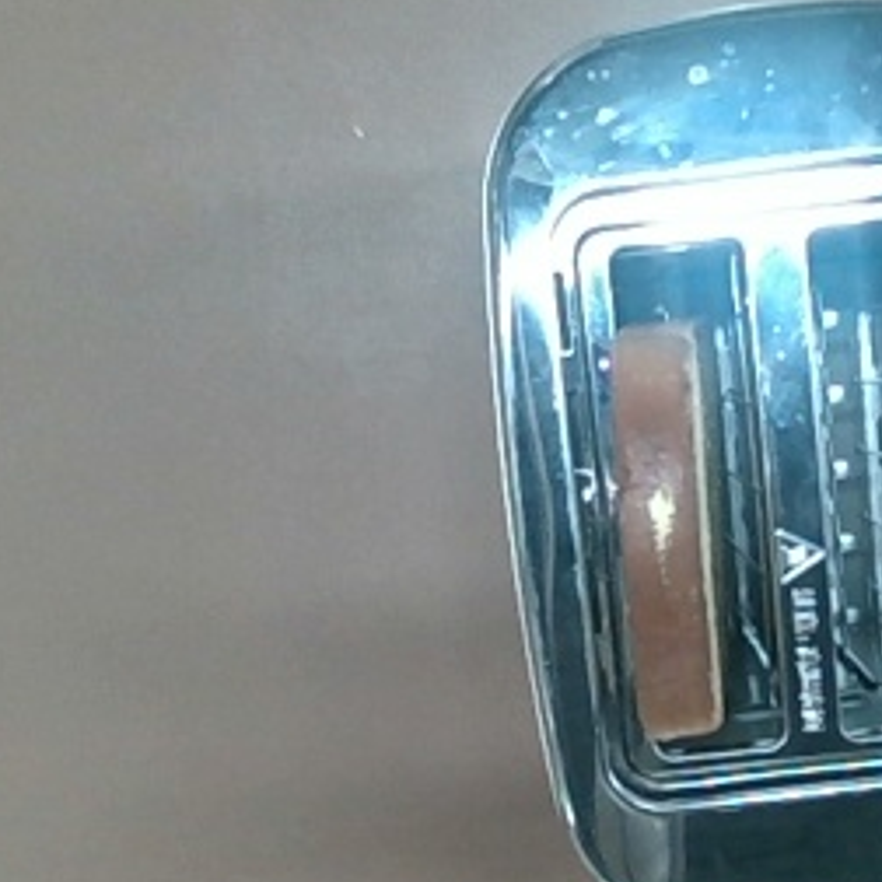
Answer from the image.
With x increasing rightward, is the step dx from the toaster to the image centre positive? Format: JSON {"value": "no"}
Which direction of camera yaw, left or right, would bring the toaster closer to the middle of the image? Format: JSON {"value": "right"}
